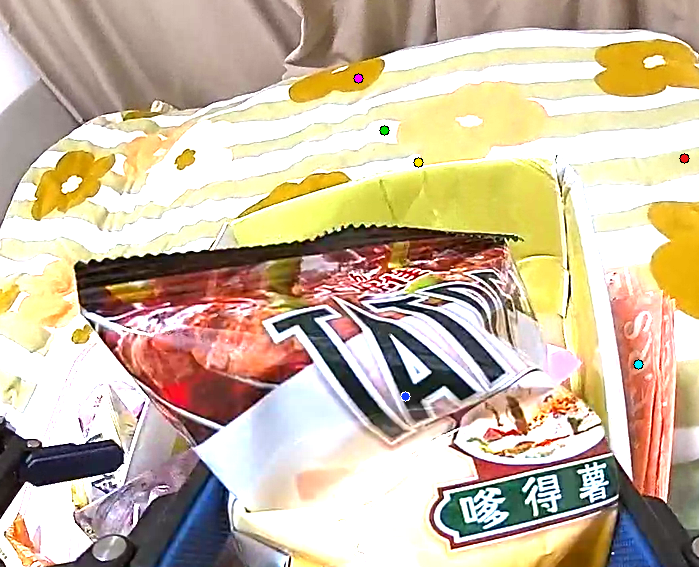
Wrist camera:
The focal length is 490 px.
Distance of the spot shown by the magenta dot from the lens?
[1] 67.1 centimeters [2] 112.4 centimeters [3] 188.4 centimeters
2
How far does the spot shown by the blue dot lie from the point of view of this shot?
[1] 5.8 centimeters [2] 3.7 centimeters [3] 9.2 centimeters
3
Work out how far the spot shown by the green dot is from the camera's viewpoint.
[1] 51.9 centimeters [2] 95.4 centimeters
2
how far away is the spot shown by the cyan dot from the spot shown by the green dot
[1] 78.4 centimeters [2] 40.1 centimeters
1
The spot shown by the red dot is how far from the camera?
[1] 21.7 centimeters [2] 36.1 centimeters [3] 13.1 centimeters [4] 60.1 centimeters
4
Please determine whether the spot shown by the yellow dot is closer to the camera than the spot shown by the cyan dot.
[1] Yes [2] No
2
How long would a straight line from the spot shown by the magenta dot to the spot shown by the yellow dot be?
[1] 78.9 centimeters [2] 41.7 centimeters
2
